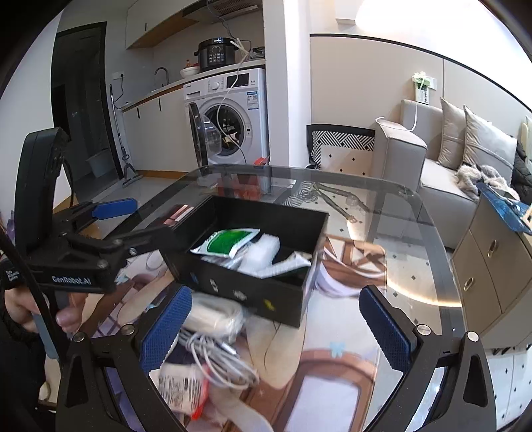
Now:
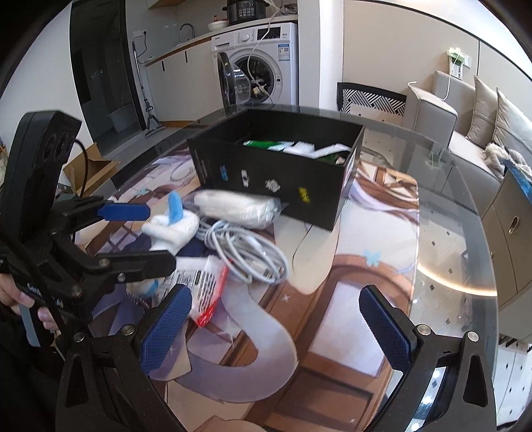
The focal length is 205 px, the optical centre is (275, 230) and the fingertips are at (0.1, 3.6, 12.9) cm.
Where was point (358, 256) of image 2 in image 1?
[324, 350]
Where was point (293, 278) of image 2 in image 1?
[266, 376]
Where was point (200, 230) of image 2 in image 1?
[181, 336]
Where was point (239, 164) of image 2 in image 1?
[207, 273]
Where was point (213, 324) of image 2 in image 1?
[205, 414]
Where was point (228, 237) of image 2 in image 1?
[205, 351]
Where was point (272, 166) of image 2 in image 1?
[237, 282]
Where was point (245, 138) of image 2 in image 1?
[212, 227]
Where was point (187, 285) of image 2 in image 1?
[178, 391]
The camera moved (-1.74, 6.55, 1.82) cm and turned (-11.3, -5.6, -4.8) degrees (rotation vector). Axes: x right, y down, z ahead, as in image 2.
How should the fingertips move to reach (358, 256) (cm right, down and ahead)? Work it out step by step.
Match in image 1: (324, 350)
Lens distortion: too large to triangulate
Depth ≈ 17.5 cm
Right of the camera ≈ 7.5 cm
Down from the camera ≈ 2.4 cm
Offset = (right, down, depth) − fingertips = (7.5, 2.4, 17.5) − (0.1, 3.6, 12.9) = (7.4, -1.2, 4.6) cm
Between the fingers? no
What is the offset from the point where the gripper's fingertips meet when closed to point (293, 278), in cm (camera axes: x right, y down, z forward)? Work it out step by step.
Match in image 1: (266, 376)
Lens distortion: too large to triangulate
Depth ≈ 16.5 cm
Right of the camera = (x − centre x) × depth / focal length = (293 − 275) × 16.5 / 205 = 1.4 cm
Down from the camera = (y − centre y) × depth / focal length = (278 − 230) × 16.5 / 205 = 3.9 cm
Offset = (right, down, depth) − fingertips = (1.4, 3.9, 16.5) − (0.1, 3.6, 12.9) = (1.3, 0.3, 3.6) cm
Between the fingers? no
